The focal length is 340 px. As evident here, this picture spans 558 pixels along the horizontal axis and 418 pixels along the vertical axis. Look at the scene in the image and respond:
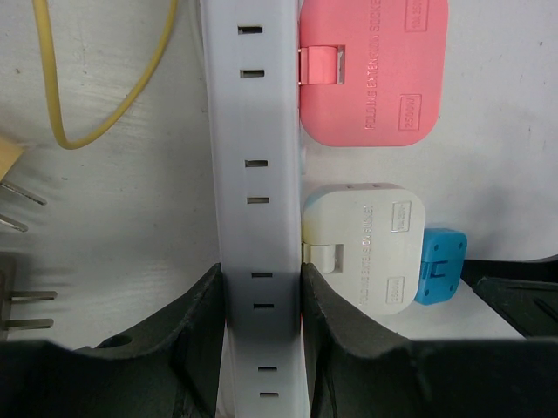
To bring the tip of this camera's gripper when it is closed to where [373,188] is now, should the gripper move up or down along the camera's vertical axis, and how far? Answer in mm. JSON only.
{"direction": "up", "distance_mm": 35}

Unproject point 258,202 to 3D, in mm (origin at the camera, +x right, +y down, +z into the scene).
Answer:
(-9, -3, 117)

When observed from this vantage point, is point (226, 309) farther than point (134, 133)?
No

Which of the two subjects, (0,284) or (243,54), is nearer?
(243,54)

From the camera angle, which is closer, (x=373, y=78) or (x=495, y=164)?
(x=373, y=78)

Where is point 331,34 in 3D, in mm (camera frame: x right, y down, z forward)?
(17, -65, 124)

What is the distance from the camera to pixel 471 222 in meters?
0.324

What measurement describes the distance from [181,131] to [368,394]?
0.497ft

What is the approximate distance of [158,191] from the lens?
0.170m

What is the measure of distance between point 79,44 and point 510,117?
0.355 metres

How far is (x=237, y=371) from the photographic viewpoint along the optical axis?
13.6 centimetres

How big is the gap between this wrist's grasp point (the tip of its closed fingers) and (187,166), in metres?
0.069

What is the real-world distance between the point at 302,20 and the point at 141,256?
0.431 ft

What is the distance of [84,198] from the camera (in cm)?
15.4

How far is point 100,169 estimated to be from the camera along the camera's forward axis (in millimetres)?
155

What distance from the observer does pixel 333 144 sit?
0.138 metres

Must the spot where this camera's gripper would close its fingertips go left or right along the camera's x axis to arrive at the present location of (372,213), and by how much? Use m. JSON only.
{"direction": "right", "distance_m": 0.047}

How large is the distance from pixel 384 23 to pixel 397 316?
0.793 feet

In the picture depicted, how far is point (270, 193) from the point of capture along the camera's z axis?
11.6 centimetres

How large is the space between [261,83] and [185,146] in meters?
0.079

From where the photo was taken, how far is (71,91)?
14.3 cm

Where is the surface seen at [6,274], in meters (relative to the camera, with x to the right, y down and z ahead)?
(-0.112, 0.025, 0.135)

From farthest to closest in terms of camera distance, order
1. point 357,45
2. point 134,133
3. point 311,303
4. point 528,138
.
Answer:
point 528,138 > point 134,133 > point 357,45 > point 311,303

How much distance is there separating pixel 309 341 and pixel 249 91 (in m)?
0.081

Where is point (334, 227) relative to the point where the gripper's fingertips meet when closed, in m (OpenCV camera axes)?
(0.030, -0.017, 0.003)

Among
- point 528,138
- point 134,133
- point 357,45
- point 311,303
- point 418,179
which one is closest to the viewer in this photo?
point 311,303

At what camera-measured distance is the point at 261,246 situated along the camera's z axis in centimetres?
12.1
